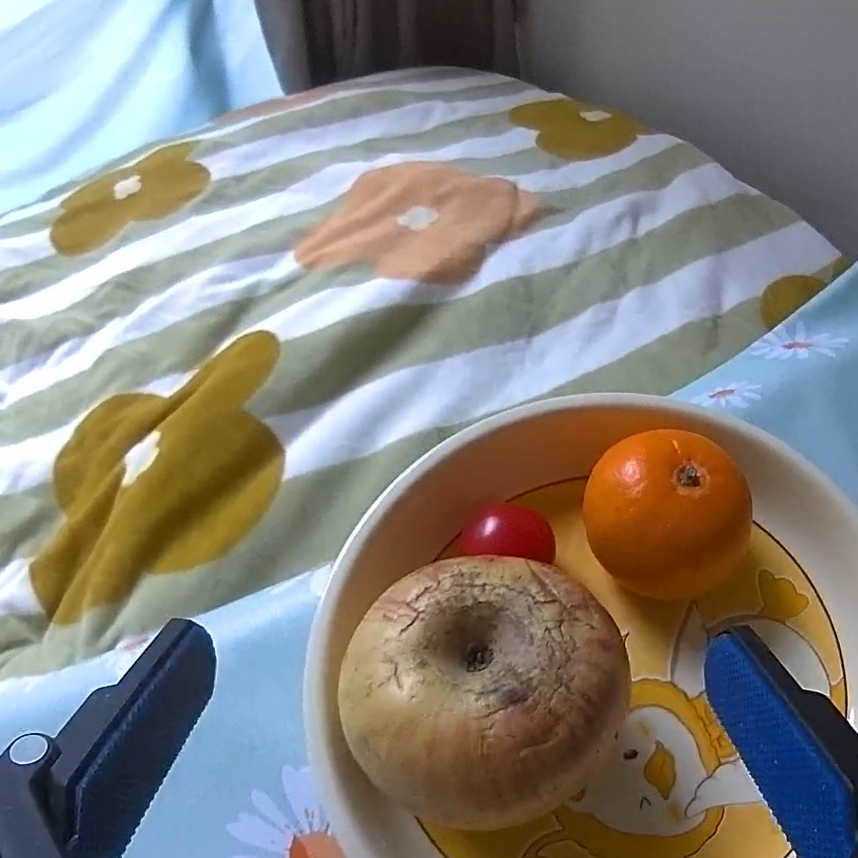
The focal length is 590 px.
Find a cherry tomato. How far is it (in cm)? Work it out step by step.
Pixel: (506, 527)
Opposite edges: (465, 527), (554, 536)
Apparent size = sqrt((554 - 465)^2 + (536 - 527)^2) = 89 px
Physical size ≈ 2.9 cm
Distance from the camera = focal length * physical size / apparent size = 590 * 2.9 / 89 = 19.2 cm
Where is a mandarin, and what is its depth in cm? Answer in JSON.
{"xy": [664, 501], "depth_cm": 16.5}
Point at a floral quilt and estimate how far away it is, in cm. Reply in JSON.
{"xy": [143, 402], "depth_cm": 49.1}
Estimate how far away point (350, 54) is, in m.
1.033
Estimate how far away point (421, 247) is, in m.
0.600
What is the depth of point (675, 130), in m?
0.911
